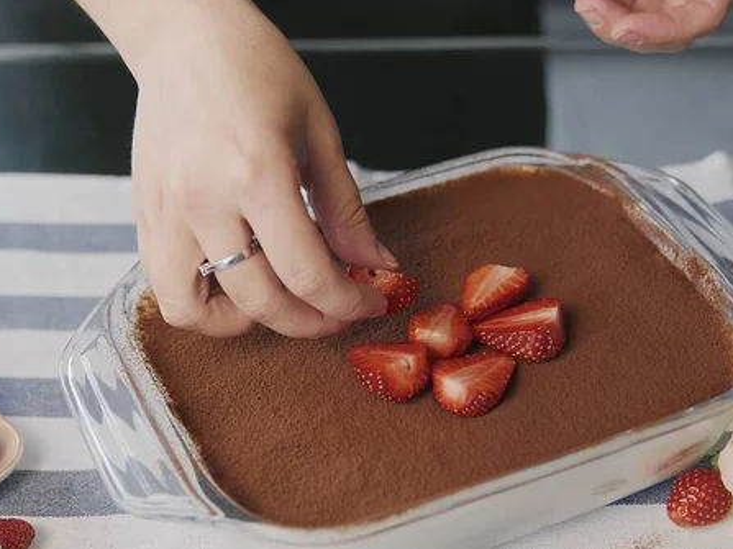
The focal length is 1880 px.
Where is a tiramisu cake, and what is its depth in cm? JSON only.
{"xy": [453, 356], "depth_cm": 95.0}
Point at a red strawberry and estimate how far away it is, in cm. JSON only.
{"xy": [525, 331], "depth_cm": 94.2}
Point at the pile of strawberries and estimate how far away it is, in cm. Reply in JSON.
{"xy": [456, 338], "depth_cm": 94.9}
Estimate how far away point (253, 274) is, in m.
0.864
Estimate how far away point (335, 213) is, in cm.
88.9
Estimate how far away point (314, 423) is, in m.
0.933
